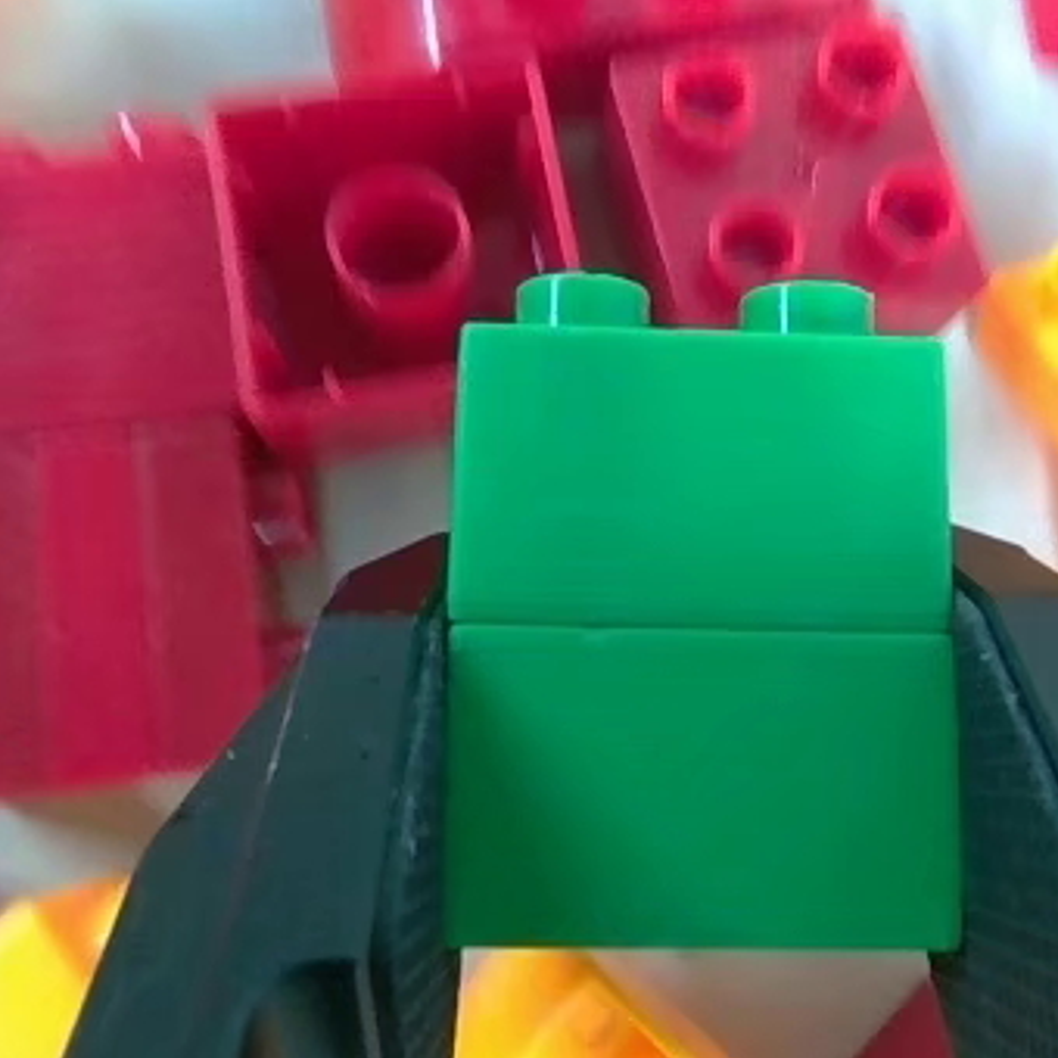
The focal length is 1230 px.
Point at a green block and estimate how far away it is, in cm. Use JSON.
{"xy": [661, 788], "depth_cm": 7.7}
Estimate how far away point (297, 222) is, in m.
0.120
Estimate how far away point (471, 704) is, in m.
0.076
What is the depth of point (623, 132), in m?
0.119
